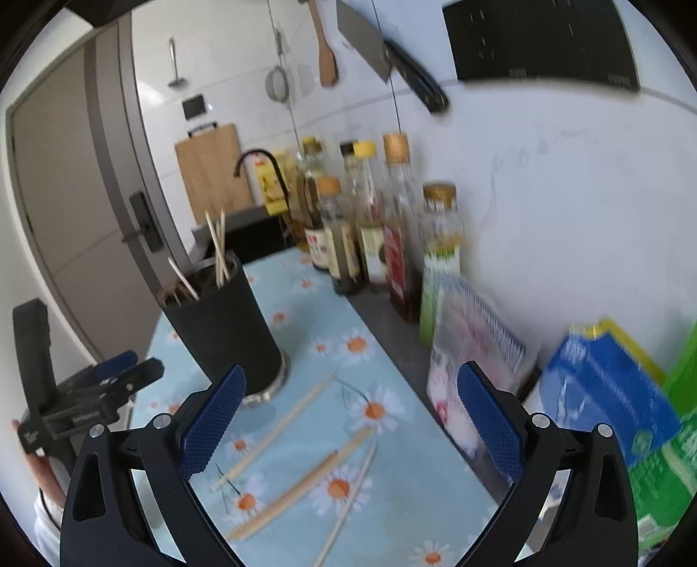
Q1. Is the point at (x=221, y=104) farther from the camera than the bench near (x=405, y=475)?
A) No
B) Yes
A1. B

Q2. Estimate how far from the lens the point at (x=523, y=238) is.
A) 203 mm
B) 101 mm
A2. A

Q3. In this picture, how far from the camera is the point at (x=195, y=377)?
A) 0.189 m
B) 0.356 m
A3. B

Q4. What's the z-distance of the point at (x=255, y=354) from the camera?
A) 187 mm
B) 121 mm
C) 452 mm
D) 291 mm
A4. D

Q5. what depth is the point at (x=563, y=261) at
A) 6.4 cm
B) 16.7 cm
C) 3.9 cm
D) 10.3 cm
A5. B

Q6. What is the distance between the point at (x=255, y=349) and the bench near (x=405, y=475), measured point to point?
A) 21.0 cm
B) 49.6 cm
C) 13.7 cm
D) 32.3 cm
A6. A

